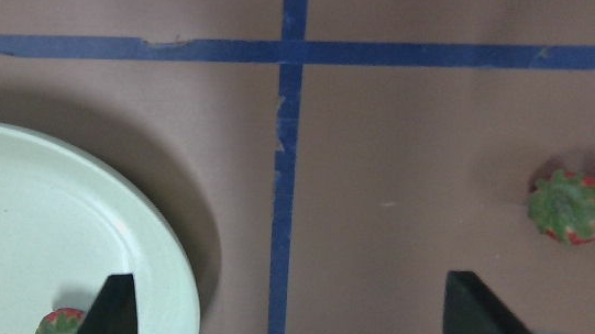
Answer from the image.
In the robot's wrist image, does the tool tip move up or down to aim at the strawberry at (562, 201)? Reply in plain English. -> Shift up, then it points at the strawberry at (562, 201).
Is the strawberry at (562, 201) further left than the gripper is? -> Nope
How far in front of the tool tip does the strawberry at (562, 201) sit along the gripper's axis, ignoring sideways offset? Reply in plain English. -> About 59 mm along the axis.
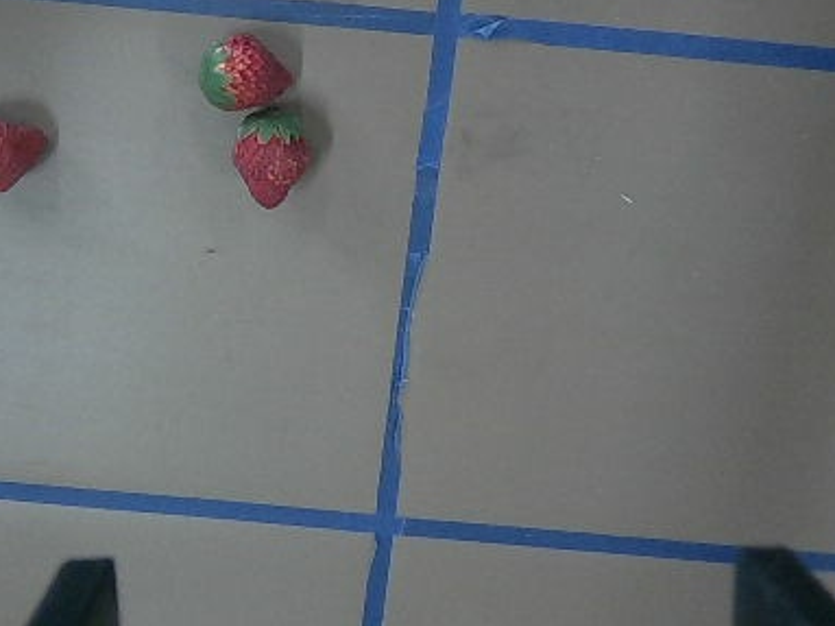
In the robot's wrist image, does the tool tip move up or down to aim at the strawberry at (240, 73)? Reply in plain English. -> Shift up, then it points at the strawberry at (240, 73).
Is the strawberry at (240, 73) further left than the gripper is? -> Yep
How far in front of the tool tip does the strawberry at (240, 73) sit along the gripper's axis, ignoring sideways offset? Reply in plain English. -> About 254 mm along the axis.
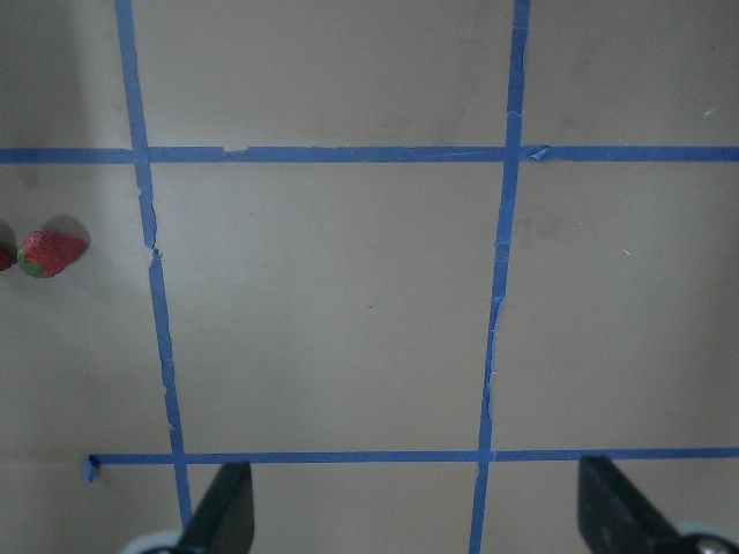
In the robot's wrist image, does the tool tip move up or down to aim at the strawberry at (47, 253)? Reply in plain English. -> Shift up, then it points at the strawberry at (47, 253).
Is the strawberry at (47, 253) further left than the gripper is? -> Yep
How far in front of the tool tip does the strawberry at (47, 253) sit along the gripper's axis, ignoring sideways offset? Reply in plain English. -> About 187 mm along the axis.
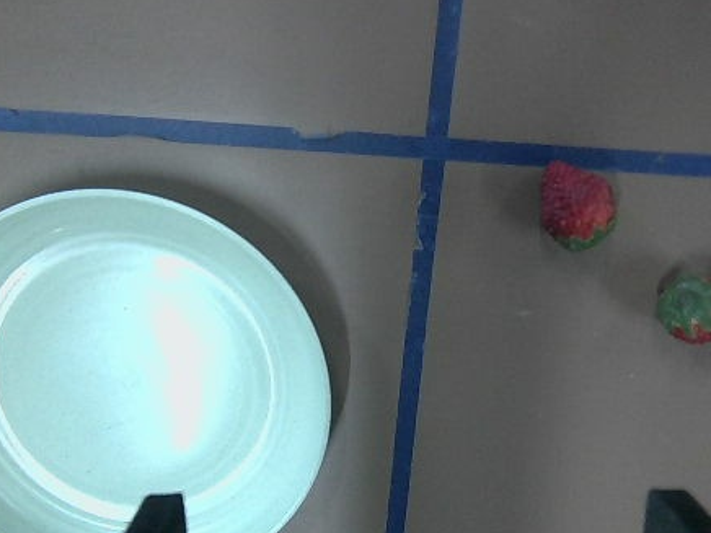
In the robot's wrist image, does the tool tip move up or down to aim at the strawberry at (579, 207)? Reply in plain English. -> Shift up, then it points at the strawberry at (579, 207).
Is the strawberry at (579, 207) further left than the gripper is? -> Nope
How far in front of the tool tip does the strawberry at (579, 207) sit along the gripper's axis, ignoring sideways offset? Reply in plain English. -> About 177 mm along the axis.
